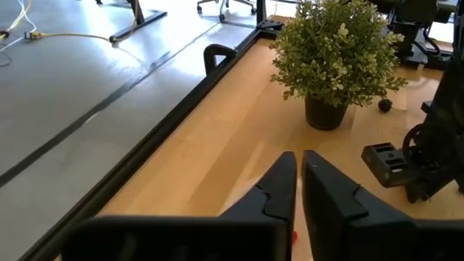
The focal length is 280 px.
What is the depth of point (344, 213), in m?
0.060
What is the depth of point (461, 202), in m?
0.374
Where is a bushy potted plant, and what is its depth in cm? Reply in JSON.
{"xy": [336, 62], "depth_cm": 33.9}
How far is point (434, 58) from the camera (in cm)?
64.3
